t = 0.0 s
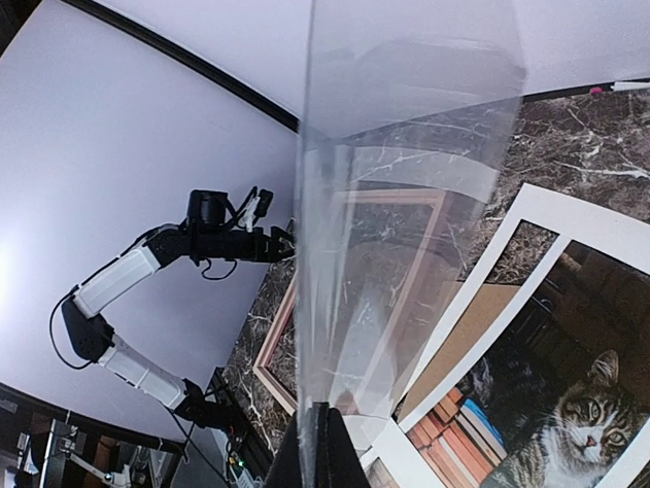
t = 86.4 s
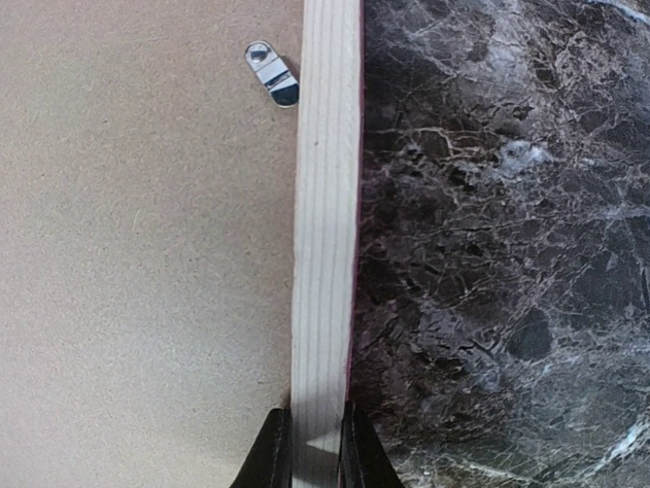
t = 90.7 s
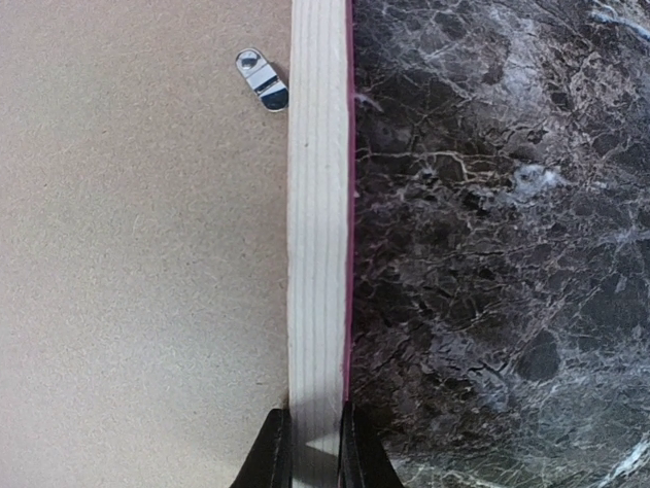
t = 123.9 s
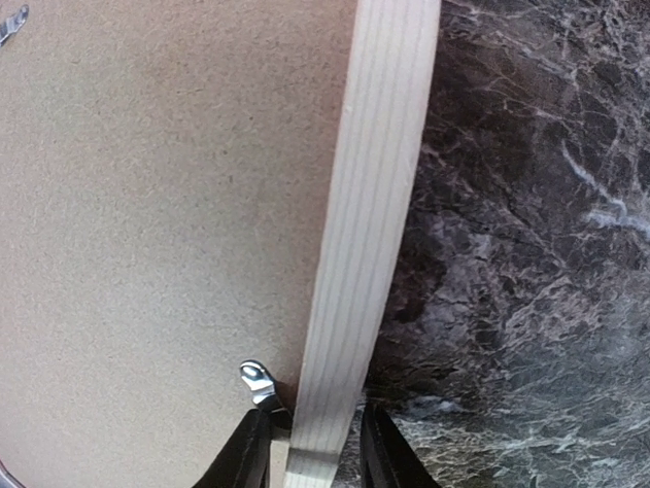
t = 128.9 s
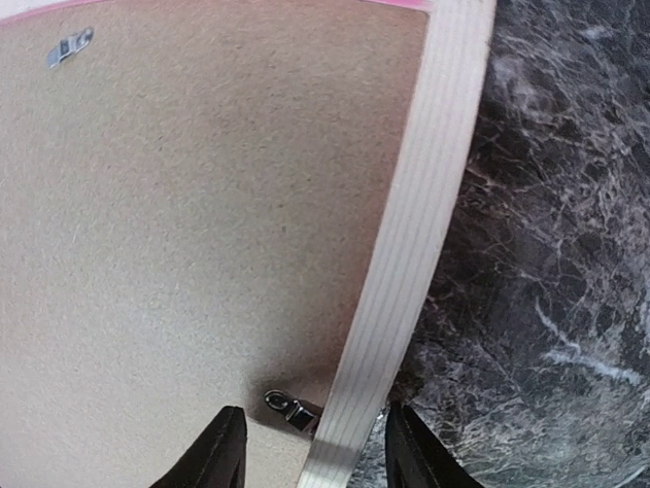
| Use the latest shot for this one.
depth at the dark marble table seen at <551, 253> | 0.087 meters |
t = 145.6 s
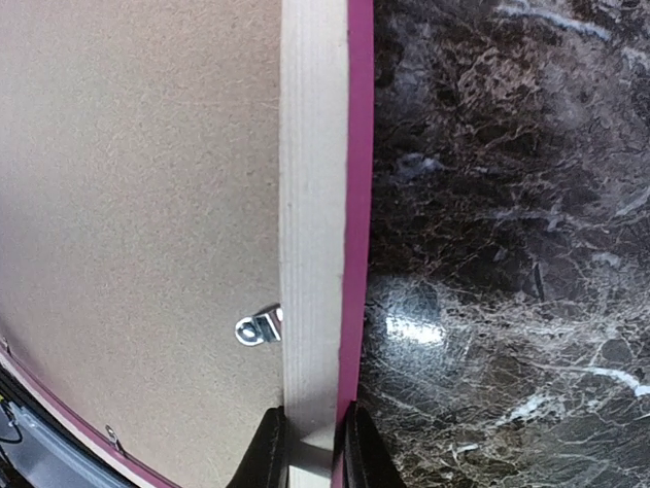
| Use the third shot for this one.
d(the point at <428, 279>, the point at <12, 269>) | 0.170 meters |
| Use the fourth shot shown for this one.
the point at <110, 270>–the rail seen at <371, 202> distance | 0.080 meters |
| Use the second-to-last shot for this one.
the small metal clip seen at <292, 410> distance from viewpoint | 0.102 meters |
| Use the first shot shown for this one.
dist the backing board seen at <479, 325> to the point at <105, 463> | 1.671 meters |
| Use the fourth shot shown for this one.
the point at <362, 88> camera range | 0.066 meters |
